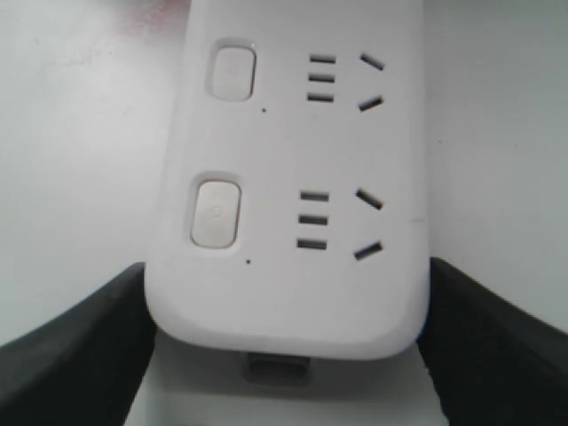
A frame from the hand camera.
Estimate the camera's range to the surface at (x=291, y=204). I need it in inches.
around 3.9 in
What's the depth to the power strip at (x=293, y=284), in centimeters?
around 9.5 cm
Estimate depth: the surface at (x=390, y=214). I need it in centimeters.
around 10.1 cm
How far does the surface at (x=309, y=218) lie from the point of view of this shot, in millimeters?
around 101 mm
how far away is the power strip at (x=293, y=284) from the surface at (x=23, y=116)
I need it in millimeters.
around 111 mm
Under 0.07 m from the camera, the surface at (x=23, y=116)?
nope
